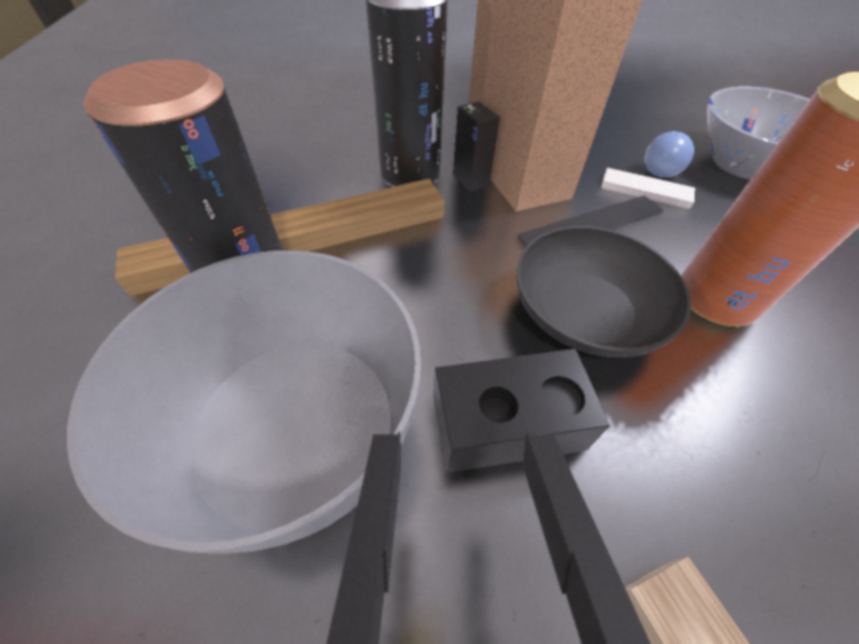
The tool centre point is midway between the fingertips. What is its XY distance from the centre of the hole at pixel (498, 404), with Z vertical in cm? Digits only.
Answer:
5
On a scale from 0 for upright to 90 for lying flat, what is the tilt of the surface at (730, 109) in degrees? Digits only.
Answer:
30
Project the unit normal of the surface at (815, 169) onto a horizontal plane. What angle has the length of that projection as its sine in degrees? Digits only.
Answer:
90
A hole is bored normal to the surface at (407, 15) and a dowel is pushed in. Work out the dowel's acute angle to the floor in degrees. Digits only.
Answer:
0
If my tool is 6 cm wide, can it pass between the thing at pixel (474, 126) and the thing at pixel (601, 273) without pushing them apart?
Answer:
Yes
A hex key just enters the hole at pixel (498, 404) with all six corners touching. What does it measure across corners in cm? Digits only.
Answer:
2
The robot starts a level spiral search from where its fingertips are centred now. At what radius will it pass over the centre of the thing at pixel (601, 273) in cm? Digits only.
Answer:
16
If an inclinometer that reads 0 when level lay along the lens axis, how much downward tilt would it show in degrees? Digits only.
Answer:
53
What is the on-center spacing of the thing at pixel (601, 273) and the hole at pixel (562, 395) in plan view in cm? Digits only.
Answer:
9
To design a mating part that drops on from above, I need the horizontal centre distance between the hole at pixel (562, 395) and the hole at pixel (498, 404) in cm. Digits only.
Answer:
3
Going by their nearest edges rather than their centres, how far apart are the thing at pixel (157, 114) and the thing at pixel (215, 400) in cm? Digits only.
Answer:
1
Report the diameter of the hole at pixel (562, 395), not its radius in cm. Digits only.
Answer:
2
